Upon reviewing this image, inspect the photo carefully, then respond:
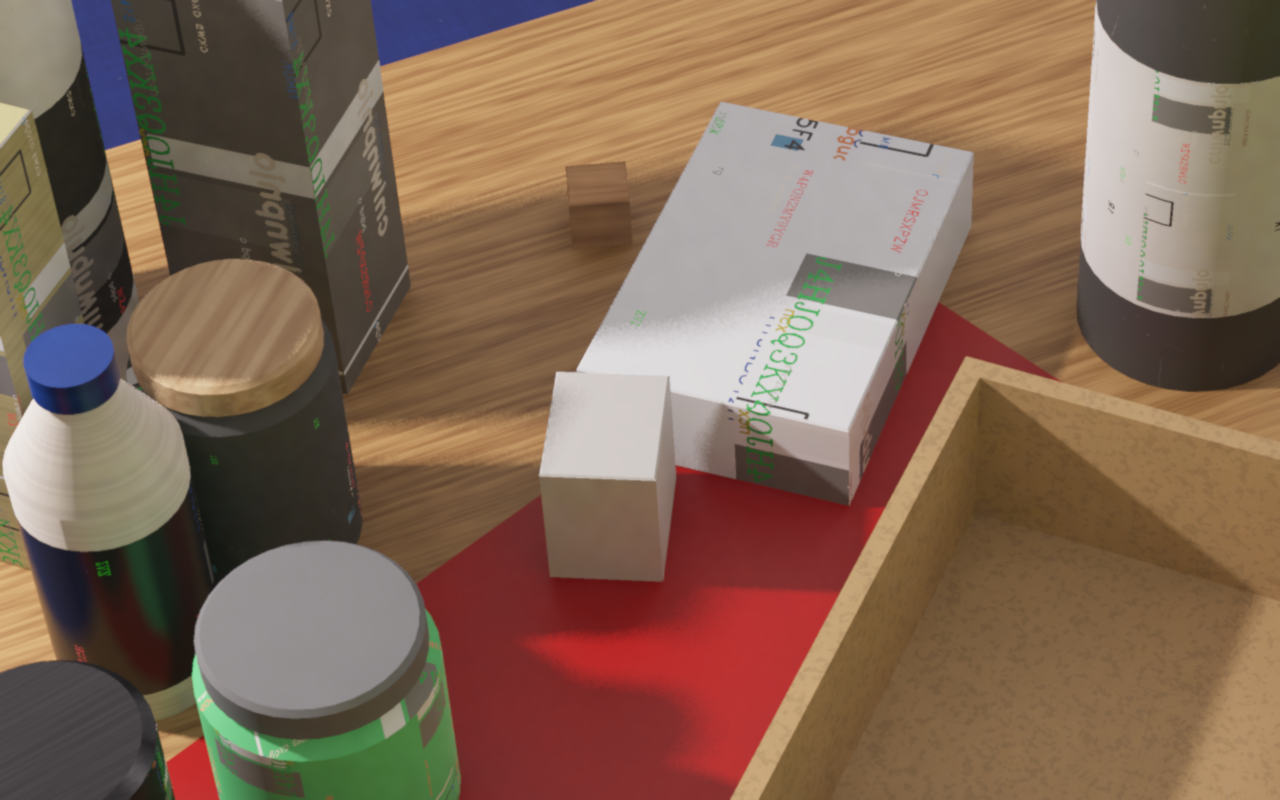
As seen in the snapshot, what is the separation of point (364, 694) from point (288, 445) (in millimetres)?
132

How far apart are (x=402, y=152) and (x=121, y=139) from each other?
100.7cm

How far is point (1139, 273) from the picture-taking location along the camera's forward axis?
119.6 cm

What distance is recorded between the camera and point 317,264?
3.945 feet

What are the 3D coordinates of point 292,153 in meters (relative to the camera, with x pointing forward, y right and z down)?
(1.164, -0.128, -0.091)

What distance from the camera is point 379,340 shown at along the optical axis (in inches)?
50.11

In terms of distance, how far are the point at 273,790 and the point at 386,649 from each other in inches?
2.41

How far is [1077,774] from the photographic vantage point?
1.098 meters

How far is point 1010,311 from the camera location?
1.266m

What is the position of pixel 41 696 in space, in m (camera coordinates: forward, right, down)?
(1.008, -0.190, 0.094)

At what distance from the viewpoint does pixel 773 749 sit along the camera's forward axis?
3.353 ft

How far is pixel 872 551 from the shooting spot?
1.079m

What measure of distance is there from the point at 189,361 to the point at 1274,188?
1.308 feet

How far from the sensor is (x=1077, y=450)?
3.739 ft

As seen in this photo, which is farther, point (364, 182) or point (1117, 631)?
point (364, 182)

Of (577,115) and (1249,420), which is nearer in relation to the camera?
(1249,420)

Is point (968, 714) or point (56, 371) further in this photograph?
point (968, 714)
